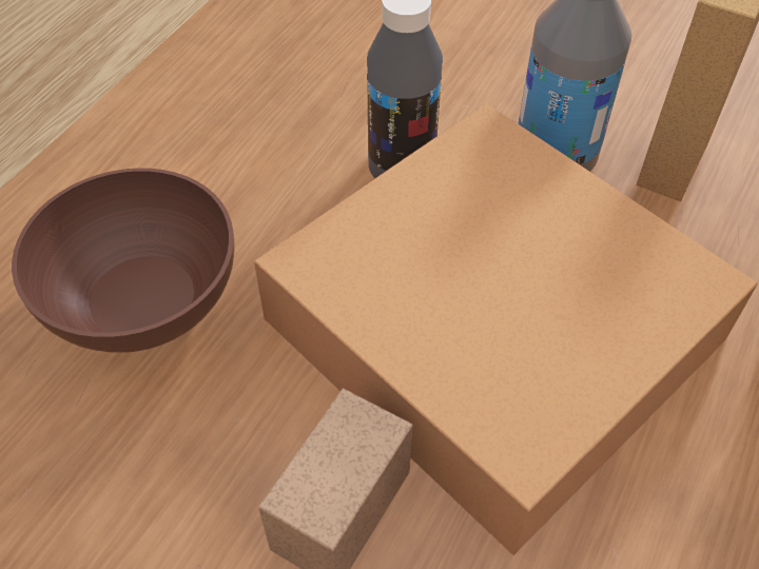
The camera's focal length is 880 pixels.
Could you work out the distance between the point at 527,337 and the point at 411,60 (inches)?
7.6 inches
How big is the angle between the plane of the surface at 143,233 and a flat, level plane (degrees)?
46 deg
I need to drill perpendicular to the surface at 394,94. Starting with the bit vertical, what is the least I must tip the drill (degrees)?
90 deg
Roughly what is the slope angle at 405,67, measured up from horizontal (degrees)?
67 deg
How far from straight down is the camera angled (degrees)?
37 deg
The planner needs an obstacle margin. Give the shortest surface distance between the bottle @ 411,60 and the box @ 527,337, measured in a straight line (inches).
0.6 inches
